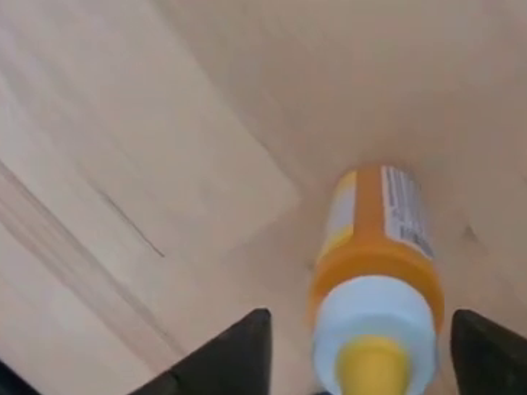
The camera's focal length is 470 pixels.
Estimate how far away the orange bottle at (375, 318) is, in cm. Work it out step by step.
Physical size ≈ 3.0 cm
Endpoints: (312, 318), (442, 318)
Size in pixels = 442 - 312 = 130 px
Distance = focal length * physical size / size in pixels = 470 * 3.0 / 130 = 10.8 cm
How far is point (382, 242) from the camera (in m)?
0.11
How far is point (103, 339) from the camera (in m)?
0.23
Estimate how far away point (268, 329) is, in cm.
9.6
